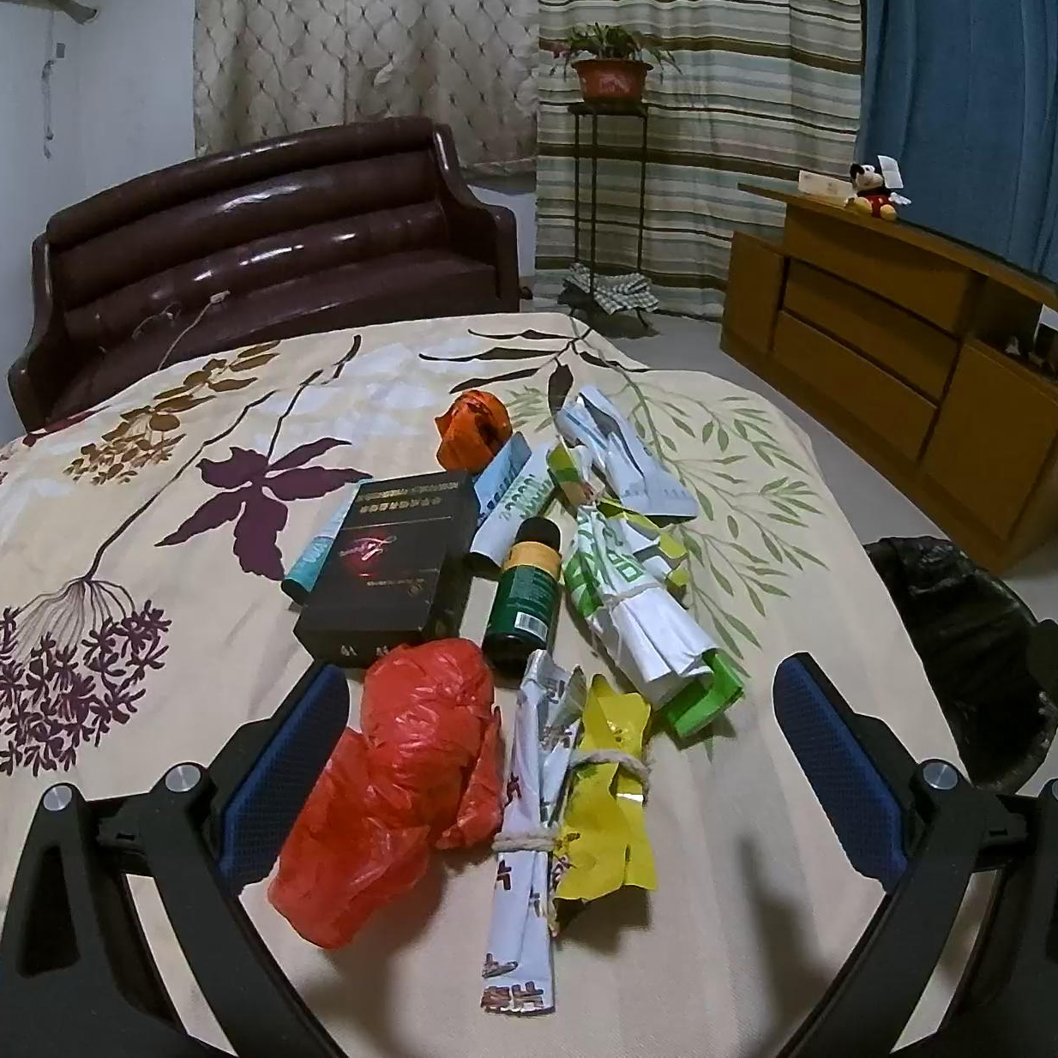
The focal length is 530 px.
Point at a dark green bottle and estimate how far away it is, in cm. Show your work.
Location: (526, 596)
Edge pixels: (496, 591), (560, 605)
Size in pixels = √((560 - 496)² + (605 - 591)²) = 66 px
Actual size ≈ 2.5 cm
Depth = focal length × actual size / size in pixels = 530 × 2.5 / 66 = 20.1 cm
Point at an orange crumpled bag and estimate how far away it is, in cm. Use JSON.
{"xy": [472, 427], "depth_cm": 26.5}
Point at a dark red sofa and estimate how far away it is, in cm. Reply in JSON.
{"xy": [278, 234], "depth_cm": 171.0}
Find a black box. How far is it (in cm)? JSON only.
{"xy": [389, 568], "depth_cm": 19.4}
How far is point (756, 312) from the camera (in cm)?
168.3
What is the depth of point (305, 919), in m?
0.09
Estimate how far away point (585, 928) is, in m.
0.12
